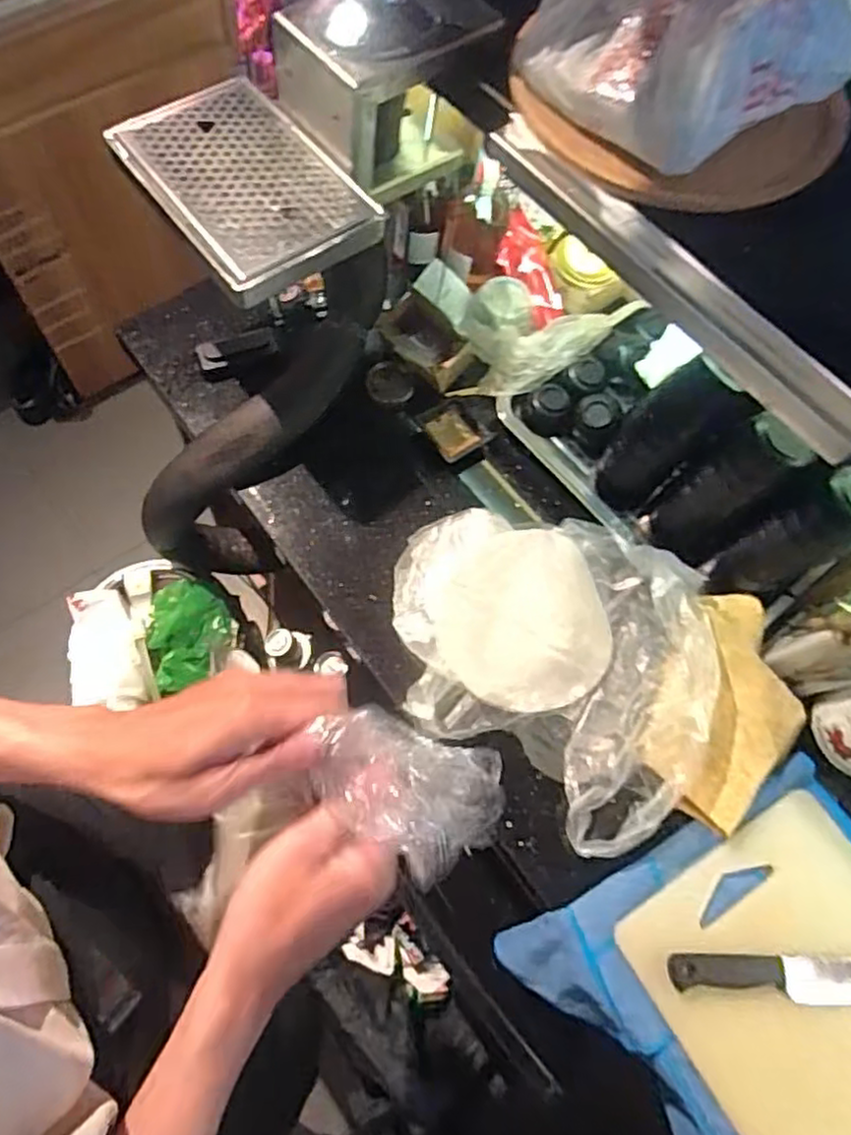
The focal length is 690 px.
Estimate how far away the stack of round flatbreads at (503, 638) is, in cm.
74.9
